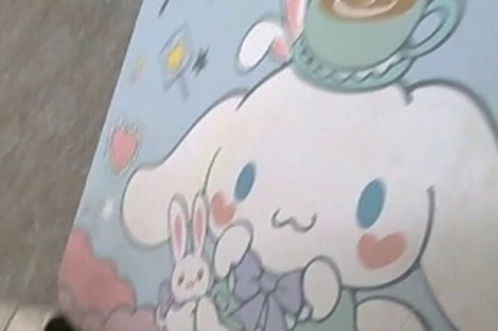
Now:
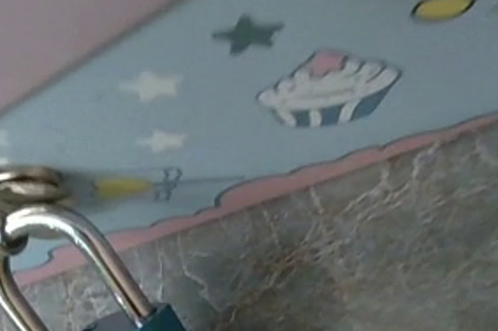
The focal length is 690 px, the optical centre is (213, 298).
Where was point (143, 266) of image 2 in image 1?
out of view
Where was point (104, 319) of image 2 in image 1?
out of view
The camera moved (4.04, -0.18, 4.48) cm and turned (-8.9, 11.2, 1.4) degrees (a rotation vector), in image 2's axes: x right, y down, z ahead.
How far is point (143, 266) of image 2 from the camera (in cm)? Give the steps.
Match in image 1: out of view, so can't triangulate
Depth ≈ 14.4 cm
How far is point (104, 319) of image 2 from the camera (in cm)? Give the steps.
Match in image 1: out of view, so can't triangulate
Depth ≈ 11.9 cm
